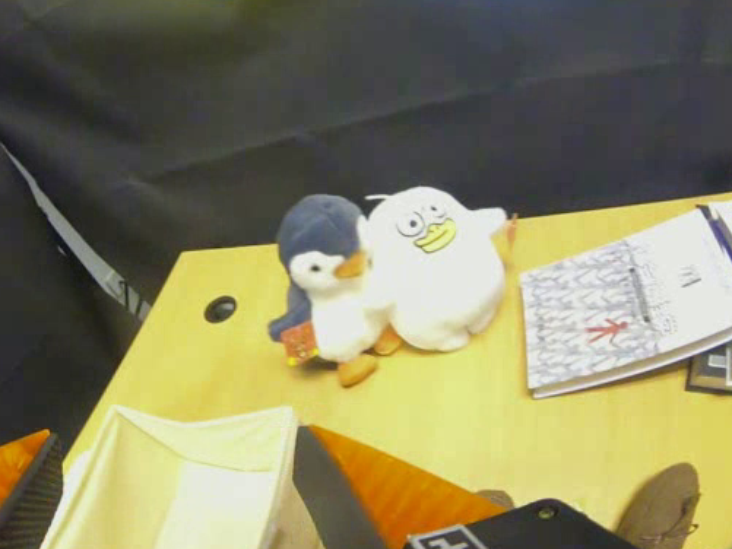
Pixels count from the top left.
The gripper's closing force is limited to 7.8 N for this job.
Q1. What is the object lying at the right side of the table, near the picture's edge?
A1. A book with a patterned cover

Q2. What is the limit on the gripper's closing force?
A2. The gripper's closing force is limited to 7.8 N.

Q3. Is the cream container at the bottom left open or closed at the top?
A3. Open

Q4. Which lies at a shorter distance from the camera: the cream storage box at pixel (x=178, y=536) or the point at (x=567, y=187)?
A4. The cream storage box at pixel (x=178, y=536).

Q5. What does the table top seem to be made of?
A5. Light wood or wood laminate

